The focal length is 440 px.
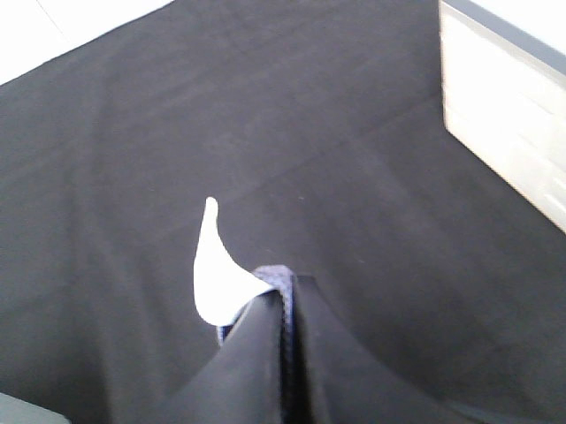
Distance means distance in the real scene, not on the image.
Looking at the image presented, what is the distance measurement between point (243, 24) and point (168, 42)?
15.8 cm

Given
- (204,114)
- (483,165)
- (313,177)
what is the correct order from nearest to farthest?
(483,165) < (313,177) < (204,114)

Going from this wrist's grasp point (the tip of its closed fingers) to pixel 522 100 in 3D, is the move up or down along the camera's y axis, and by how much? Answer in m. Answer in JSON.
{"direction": "up", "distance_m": 0.117}

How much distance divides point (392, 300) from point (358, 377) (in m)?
0.41

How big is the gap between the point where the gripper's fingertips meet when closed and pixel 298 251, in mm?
404

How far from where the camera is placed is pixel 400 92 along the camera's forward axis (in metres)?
0.63

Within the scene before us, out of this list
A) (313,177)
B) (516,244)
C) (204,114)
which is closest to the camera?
(516,244)

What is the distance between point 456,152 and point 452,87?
3.34 inches

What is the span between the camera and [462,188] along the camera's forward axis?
1.690ft

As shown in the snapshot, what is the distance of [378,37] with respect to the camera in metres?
0.71

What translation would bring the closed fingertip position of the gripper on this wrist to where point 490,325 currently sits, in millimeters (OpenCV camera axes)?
(200, 96, 302)

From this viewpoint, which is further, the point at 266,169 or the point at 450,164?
the point at 266,169

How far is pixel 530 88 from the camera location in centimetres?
38.4

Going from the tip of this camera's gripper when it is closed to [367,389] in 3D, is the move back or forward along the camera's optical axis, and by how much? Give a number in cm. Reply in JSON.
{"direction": "back", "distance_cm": 5.4}

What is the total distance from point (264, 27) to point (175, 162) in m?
0.33

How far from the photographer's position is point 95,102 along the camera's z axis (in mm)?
820

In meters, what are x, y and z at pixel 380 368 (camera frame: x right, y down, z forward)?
(0.017, 0.030, 0.074)

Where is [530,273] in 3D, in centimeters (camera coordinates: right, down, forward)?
(24.9, 8.0, 44.0)

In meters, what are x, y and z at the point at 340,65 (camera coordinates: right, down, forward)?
(0.095, -0.203, 0.699)

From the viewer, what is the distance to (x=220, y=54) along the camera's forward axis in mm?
806

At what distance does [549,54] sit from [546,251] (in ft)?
0.69

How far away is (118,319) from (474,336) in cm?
39.8

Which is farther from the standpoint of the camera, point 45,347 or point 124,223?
point 124,223

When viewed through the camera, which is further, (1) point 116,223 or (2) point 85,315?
(1) point 116,223

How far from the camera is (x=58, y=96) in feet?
2.84

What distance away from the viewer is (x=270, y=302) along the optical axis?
9.9 cm

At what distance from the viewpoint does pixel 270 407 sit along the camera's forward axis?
6.3 cm
